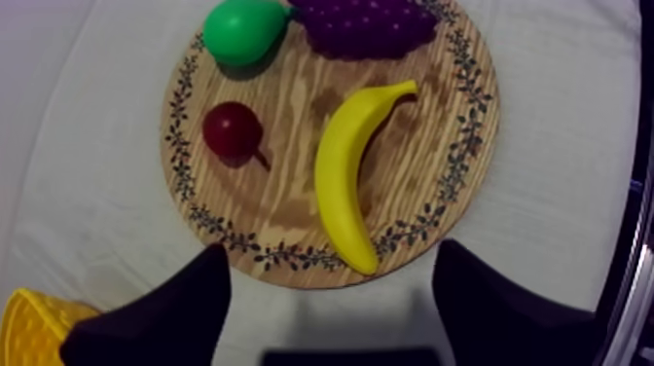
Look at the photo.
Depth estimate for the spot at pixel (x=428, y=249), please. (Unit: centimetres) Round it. 29 centimetres
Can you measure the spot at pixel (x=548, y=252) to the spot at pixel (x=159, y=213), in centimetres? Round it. 38 centimetres
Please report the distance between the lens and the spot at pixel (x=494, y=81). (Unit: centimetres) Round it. 29 centimetres
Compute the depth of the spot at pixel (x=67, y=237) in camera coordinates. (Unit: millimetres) 414 millimetres
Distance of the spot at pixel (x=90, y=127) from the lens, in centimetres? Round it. 43 centimetres
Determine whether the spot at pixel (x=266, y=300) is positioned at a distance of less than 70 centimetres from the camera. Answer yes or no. Yes
